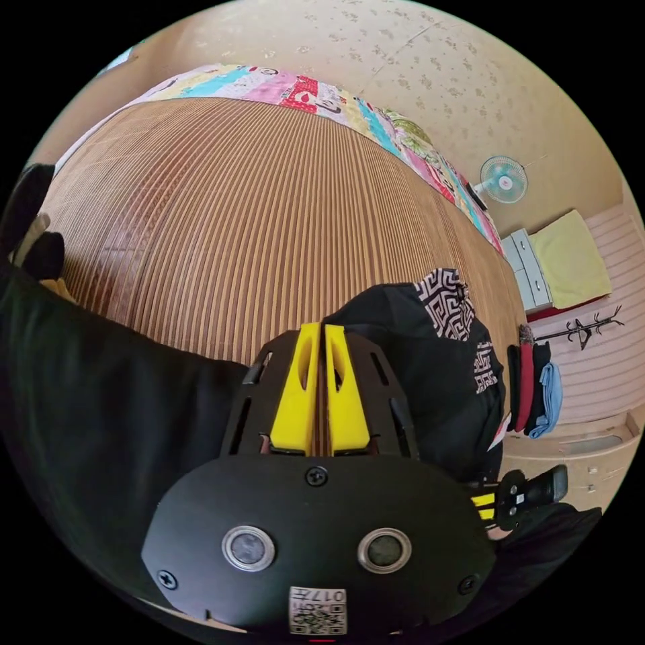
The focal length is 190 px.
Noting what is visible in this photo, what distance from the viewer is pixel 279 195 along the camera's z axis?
23.7 cm

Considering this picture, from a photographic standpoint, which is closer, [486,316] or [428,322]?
[428,322]

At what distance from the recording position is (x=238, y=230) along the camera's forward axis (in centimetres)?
20.0

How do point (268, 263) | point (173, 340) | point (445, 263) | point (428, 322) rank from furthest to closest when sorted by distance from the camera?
1. point (445, 263)
2. point (428, 322)
3. point (268, 263)
4. point (173, 340)

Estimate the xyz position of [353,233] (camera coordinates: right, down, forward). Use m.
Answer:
(0.048, -0.154, 0.282)

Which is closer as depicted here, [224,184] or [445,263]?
[224,184]

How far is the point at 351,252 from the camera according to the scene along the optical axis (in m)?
0.271

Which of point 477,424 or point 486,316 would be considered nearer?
point 477,424

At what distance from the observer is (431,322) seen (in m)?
0.301

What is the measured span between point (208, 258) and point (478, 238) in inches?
43.05

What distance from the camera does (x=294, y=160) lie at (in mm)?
266

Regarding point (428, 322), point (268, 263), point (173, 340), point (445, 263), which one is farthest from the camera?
point (445, 263)

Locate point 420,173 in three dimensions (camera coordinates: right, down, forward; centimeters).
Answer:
(40.1, -64.4, 56.6)

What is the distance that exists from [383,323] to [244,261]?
193mm

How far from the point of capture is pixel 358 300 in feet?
0.795

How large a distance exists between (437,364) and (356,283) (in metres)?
0.191

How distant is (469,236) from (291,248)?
2.706ft

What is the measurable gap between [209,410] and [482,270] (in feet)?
2.979

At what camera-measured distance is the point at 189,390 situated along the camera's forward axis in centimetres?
9.3

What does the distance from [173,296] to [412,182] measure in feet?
2.370

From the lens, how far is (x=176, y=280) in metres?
0.162

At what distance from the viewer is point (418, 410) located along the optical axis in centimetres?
24.5

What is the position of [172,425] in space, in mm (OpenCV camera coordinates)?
(-83, 53, 76)
